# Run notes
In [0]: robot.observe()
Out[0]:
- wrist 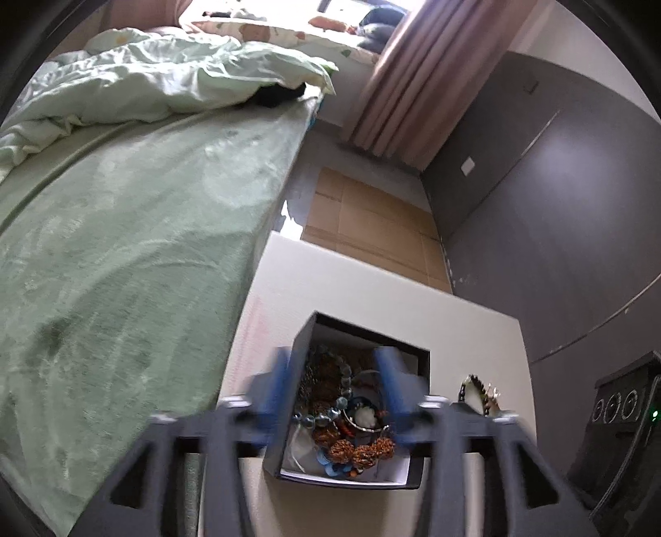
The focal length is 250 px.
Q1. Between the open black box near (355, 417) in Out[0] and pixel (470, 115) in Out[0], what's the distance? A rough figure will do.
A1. ~64 in

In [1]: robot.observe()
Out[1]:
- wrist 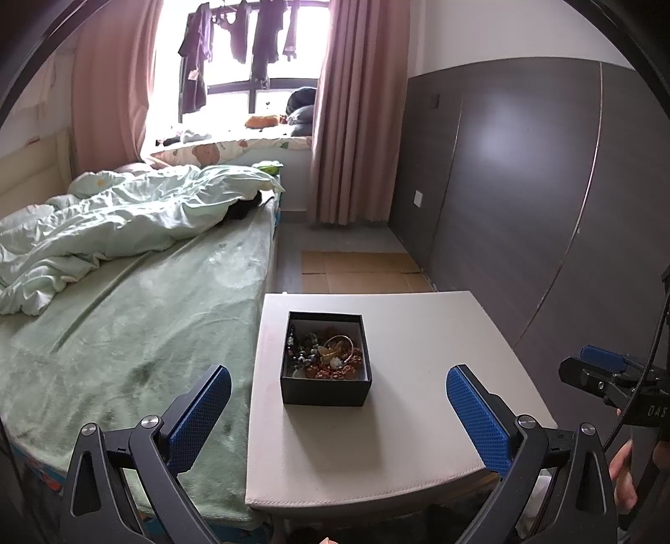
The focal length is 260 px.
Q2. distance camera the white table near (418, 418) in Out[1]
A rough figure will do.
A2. ~11 in

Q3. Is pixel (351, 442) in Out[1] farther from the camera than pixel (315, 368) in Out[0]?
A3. yes

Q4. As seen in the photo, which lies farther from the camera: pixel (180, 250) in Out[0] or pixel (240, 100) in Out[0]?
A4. pixel (240, 100) in Out[0]

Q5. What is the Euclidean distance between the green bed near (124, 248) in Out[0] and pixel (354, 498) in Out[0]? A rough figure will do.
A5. ~12 in

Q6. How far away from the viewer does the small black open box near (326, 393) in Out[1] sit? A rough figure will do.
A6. ~11 in

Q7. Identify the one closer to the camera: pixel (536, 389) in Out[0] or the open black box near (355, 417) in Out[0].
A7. the open black box near (355, 417) in Out[0]

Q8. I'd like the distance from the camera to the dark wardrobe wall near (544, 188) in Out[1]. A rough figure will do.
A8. ~22 in

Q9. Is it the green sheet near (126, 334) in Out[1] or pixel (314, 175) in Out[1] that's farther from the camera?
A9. pixel (314, 175) in Out[1]

